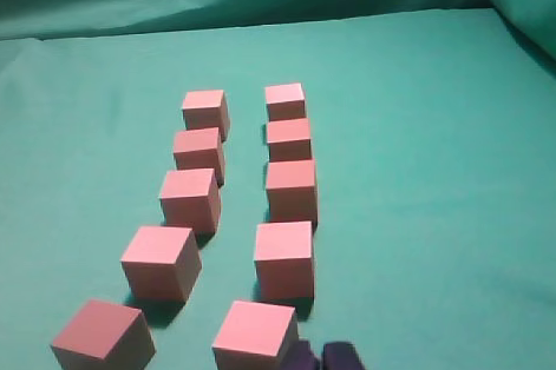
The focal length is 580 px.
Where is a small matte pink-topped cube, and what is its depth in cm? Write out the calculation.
Position in the image: (161, 261)
Endpoints: (121, 261), (200, 265)
Apparent size = sqrt((200 - 121)**2 + (265 - 261)**2) = 79 px
True size ~ 4.4 cm
Distance from the camera = focal length * true size / apparent size = 580 * 4.4 / 79 = 32.3 cm
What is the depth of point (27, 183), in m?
0.425
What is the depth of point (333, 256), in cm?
34.4
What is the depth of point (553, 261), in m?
0.330
